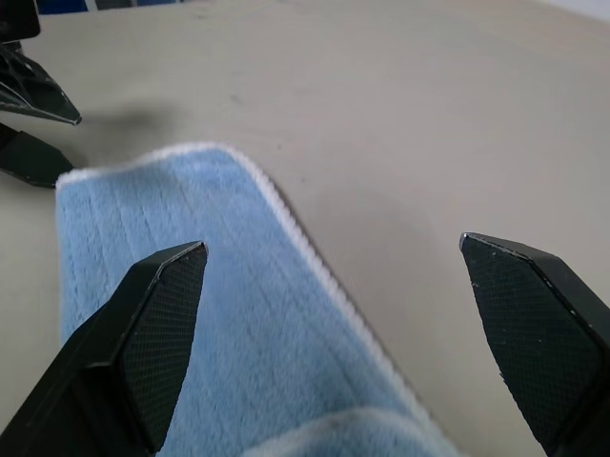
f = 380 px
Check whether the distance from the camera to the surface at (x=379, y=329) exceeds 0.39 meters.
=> nope
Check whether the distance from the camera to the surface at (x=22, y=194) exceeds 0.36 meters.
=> nope
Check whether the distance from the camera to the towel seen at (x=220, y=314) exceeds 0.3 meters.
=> nope
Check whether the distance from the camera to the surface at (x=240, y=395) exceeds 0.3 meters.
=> nope
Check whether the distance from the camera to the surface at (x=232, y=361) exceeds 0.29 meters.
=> nope
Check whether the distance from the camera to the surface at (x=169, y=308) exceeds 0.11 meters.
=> nope
